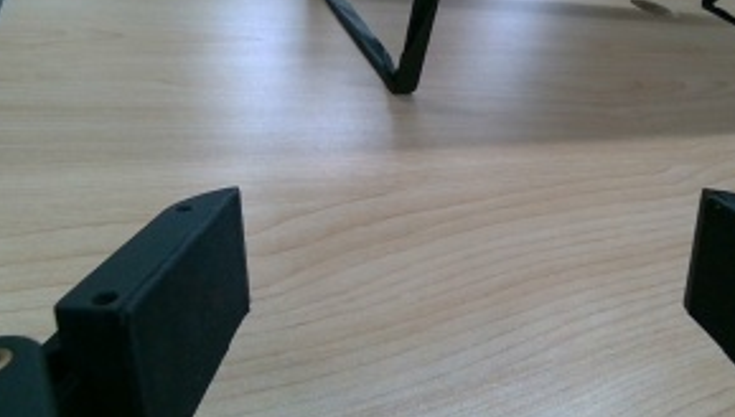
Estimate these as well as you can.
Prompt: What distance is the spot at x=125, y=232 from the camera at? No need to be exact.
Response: The camera is 22 cm from the spot at x=125, y=232.

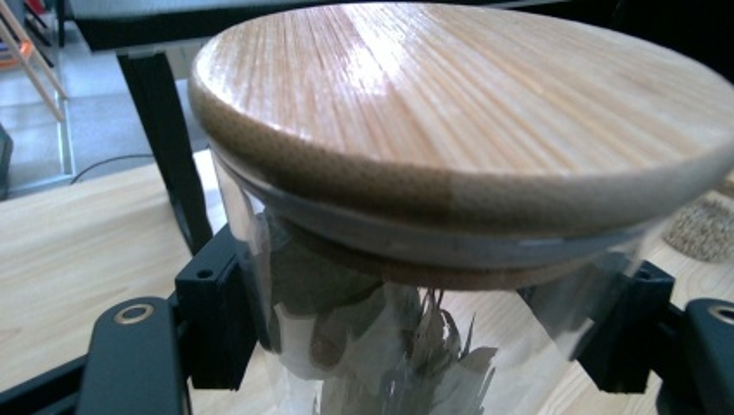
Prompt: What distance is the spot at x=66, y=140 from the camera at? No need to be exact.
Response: The camera is 175 cm from the spot at x=66, y=140.

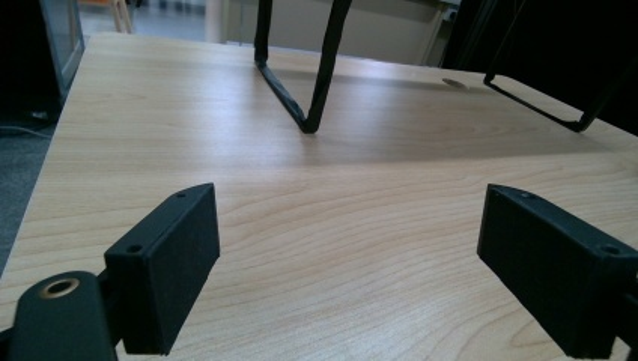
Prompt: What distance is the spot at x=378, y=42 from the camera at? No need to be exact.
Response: The camera is 185 cm from the spot at x=378, y=42.

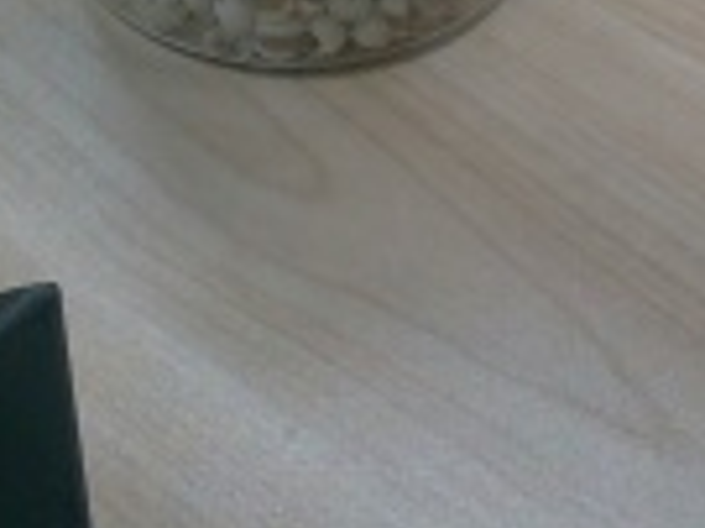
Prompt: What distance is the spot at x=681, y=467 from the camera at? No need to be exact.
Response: The camera is 12 cm from the spot at x=681, y=467.

